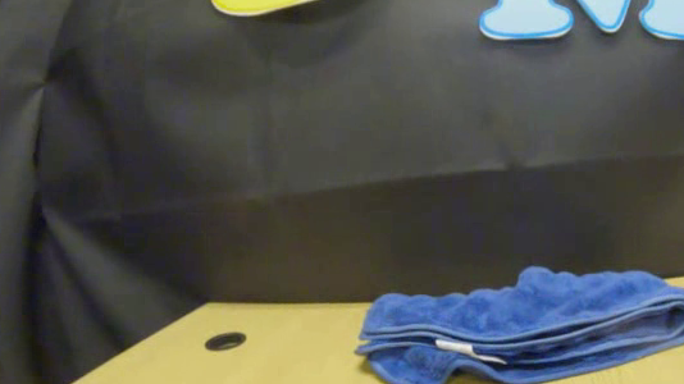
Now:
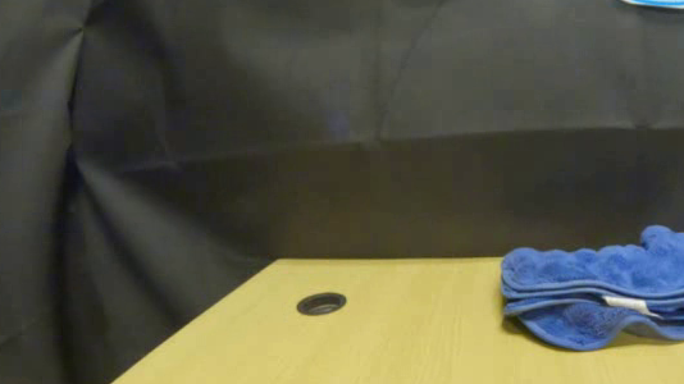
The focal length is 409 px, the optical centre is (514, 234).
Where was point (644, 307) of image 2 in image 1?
[473, 351]
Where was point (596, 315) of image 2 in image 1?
[429, 358]
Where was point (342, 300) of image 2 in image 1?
[243, 339]
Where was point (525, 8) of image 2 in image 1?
[395, 58]
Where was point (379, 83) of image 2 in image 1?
[271, 141]
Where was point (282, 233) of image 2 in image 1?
[206, 279]
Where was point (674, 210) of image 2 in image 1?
[562, 249]
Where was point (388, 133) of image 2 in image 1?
[280, 187]
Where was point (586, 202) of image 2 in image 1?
[464, 245]
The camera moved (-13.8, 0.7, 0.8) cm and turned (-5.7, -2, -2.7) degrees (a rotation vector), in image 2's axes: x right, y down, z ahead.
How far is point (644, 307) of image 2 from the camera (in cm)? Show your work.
In image 1: (473, 351)
Lens distortion: too large to triangulate
Estimated depth ~ 33.8 cm
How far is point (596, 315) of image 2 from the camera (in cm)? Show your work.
In image 1: (429, 358)
Lens distortion: too large to triangulate
Estimated depth ~ 34.9 cm
